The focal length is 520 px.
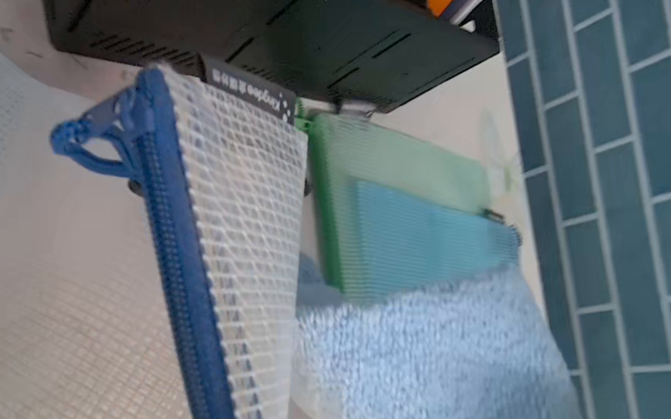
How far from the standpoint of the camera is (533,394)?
0.181 meters

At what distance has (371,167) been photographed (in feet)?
1.223

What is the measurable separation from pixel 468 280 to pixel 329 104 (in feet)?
0.663

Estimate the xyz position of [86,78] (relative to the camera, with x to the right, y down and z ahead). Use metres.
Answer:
(-0.115, -0.056, 0.236)

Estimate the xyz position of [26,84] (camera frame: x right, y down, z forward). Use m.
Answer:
(-0.132, -0.049, 0.214)

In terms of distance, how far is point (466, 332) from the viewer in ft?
0.590

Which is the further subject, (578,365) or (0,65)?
(578,365)

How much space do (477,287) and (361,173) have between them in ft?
0.606

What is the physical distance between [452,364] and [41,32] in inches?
8.40

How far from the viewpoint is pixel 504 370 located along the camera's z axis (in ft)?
0.594

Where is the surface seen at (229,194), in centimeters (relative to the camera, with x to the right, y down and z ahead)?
(-2.0, -0.2, 9.7)

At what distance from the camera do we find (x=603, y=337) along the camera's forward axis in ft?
1.929

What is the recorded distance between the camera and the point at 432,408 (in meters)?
0.171

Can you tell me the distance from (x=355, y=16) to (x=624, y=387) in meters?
0.496

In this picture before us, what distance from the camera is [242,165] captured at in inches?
4.11

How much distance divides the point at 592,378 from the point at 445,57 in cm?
42.4

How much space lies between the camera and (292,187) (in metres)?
0.122

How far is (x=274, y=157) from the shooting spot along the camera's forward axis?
11.8 cm

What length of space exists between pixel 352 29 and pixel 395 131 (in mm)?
135
